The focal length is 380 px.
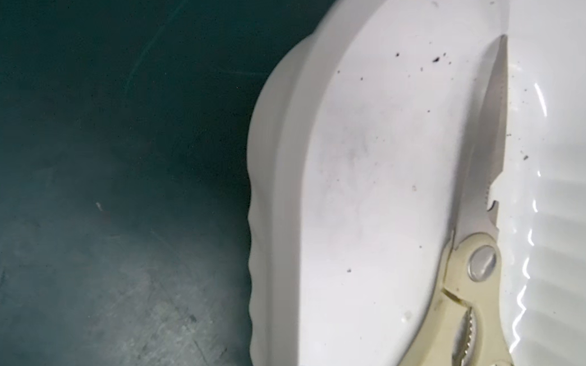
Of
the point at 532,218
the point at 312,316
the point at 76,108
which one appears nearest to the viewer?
the point at 76,108

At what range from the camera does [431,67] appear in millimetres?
142

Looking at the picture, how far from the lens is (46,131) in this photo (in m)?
0.119

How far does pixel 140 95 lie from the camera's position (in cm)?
12.5

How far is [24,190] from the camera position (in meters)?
0.120

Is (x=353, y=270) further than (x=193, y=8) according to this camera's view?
Yes

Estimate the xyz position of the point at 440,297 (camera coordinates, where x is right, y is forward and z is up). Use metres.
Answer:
(0.062, 0.160, -0.045)

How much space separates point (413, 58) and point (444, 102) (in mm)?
22

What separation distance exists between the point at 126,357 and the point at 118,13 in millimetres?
114

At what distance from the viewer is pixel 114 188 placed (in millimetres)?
128

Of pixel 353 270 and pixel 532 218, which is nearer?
pixel 353 270

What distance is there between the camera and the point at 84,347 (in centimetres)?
13.5

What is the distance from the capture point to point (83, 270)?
130 millimetres

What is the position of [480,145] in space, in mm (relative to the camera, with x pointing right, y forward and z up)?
(76, 155, 14)

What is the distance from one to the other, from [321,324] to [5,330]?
111 mm

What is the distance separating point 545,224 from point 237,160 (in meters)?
0.140

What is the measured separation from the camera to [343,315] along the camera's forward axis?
148 mm

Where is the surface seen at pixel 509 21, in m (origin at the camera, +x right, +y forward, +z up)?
(0.077, 0.135, 0.054)

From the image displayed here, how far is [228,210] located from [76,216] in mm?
52

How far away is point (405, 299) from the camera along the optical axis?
157 millimetres

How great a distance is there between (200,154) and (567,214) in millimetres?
157

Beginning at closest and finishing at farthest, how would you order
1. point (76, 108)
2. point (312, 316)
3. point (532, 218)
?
point (76, 108) → point (312, 316) → point (532, 218)

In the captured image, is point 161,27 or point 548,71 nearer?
point 161,27
